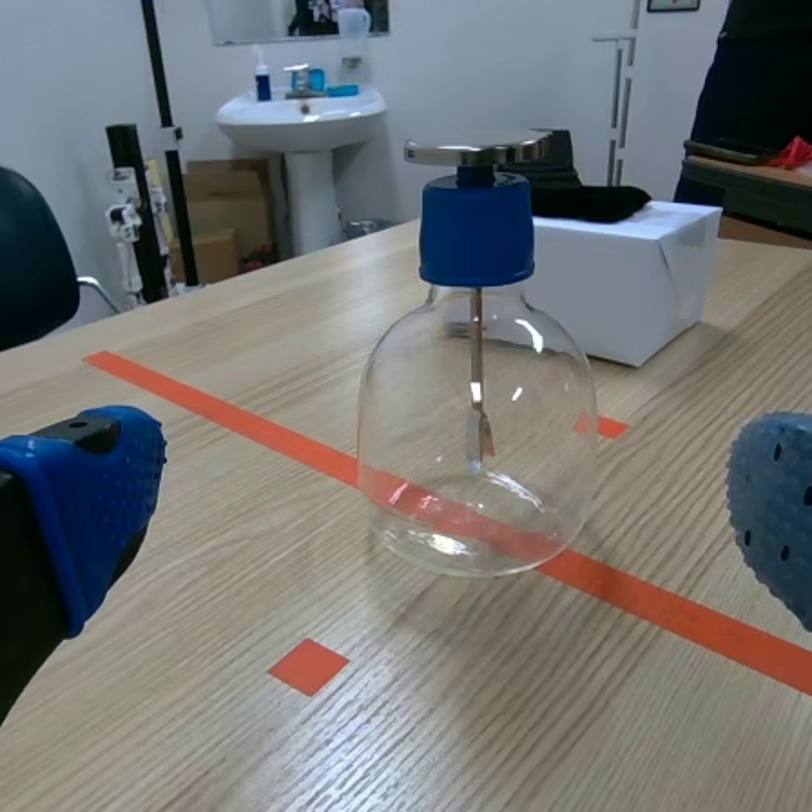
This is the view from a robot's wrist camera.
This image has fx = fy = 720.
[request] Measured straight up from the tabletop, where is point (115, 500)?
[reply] Its height is 0.128 metres.
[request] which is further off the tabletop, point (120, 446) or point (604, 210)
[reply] Point (120, 446) is higher.
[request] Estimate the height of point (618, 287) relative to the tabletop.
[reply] Its height is 0.049 metres.
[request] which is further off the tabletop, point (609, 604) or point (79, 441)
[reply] Point (79, 441) is higher.
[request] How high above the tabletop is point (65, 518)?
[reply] It's 0.132 metres up.
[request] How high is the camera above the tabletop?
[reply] The camera is at 0.183 metres.
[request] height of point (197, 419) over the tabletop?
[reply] Its height is 0.000 metres.
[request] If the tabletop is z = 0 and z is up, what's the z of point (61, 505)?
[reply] It's 0.135 metres up.
